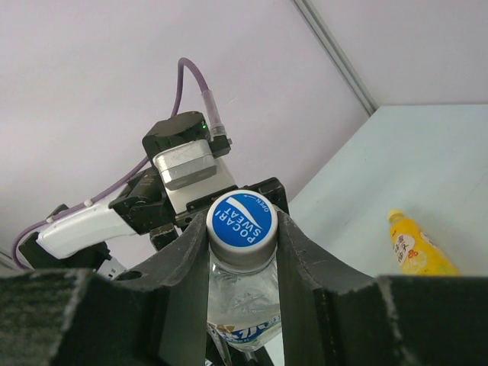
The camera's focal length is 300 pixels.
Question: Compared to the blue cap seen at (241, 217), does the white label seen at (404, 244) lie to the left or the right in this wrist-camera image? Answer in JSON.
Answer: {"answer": "right"}

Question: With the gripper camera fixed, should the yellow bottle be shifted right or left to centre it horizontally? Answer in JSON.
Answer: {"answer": "left"}

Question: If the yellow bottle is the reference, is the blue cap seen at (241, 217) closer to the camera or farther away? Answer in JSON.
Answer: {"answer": "closer"}

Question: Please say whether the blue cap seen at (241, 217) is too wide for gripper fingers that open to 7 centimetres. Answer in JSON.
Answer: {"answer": false}

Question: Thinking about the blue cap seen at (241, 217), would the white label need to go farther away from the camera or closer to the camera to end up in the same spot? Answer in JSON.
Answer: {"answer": "closer"}

